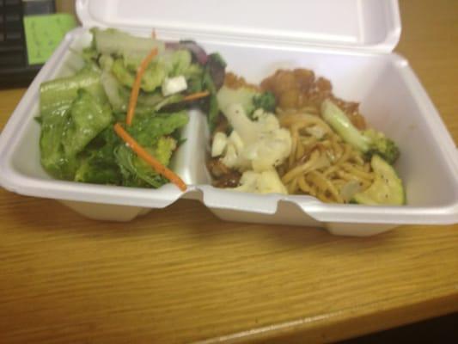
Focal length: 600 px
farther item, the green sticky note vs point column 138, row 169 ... green sticky note
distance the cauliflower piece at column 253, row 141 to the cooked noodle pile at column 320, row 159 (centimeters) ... 4.6
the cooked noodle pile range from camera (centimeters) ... 39.5
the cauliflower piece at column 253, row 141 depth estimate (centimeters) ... 40.1
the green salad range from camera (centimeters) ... 38.6
